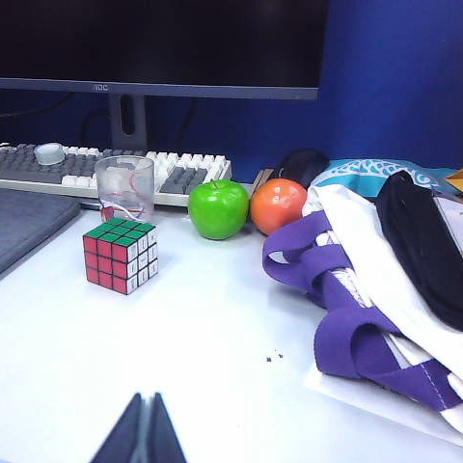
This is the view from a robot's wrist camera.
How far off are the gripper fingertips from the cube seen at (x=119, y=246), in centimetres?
34.4 cm.
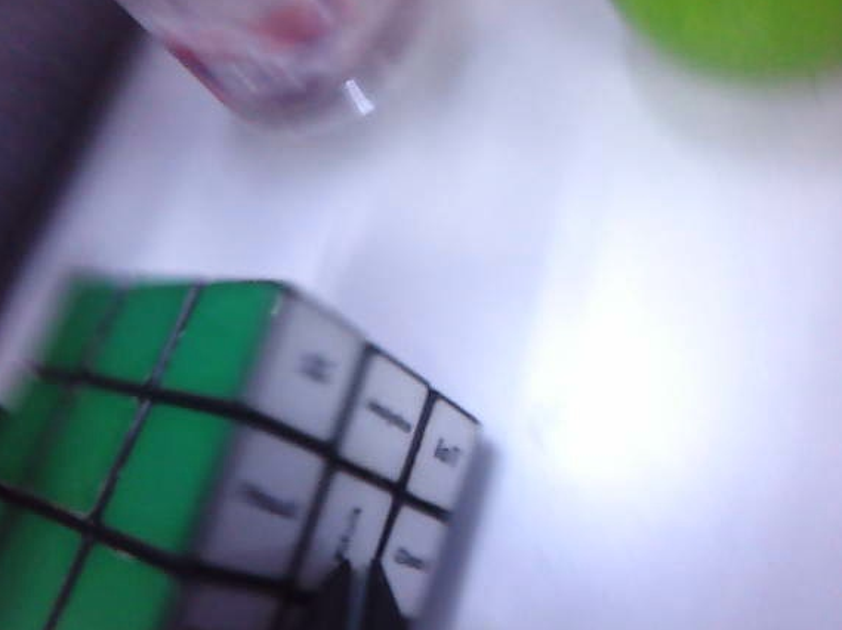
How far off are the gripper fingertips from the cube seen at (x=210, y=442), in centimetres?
3.0 cm.
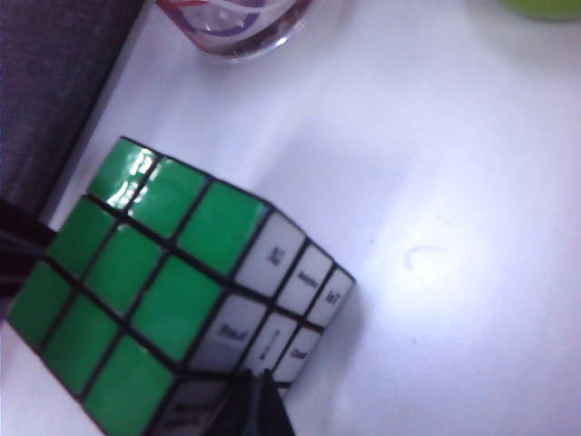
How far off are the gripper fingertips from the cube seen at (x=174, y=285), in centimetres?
3.1 cm.
